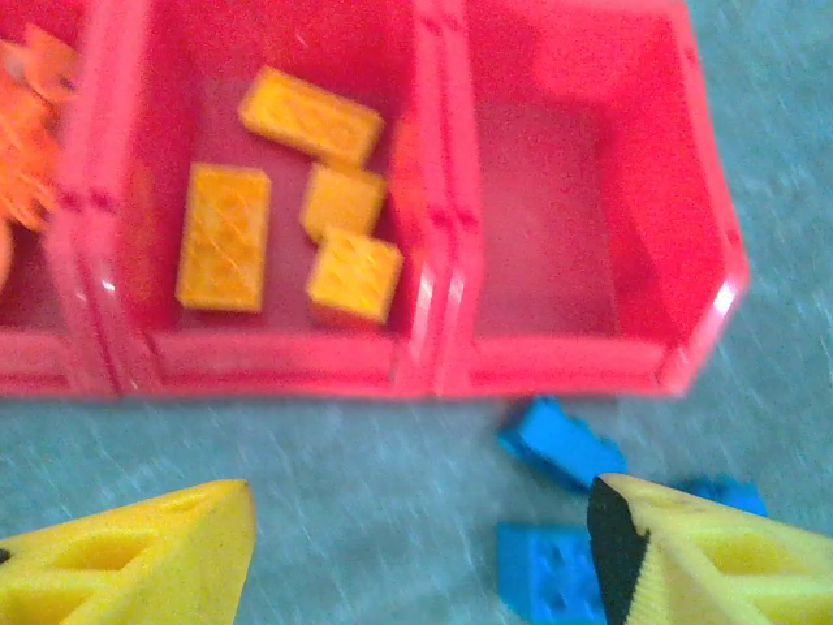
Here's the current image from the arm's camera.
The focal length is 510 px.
Question: A person facing toward the camera: which side of the blue plastic brick at (556, 443) is the yellow plastic lego brick at (227, 220) on for them, left or right?
Answer: right

Question: For someone opposite the camera, to bring the blue plastic brick at (556, 443) closer to the small yellow plastic brick at (284, 110), should I say move it to your right or left?
Answer: right

Question: With pixel x growing to the right, is the yellow plastic lego brick at (227, 220)'s x-coordinate smaller or larger than the gripper's in the camera image?
Answer: smaller

Question: If the picture were mirrored top-to-bottom, would the small yellow plastic brick at (284, 110) then sit nearer the bottom edge than the blue plastic brick at (556, 443)?
Answer: yes

